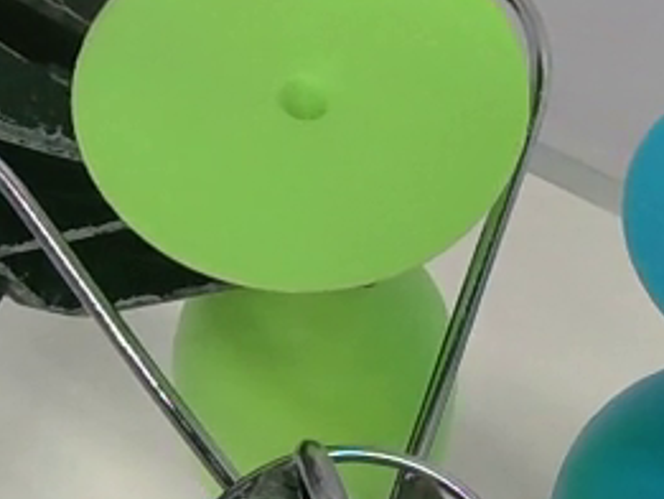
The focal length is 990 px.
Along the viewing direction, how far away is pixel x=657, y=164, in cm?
about 17.4cm
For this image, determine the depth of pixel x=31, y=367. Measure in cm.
about 52.5cm
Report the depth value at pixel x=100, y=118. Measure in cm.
about 16.4cm
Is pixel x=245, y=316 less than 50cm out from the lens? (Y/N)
Y
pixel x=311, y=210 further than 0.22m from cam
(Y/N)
N
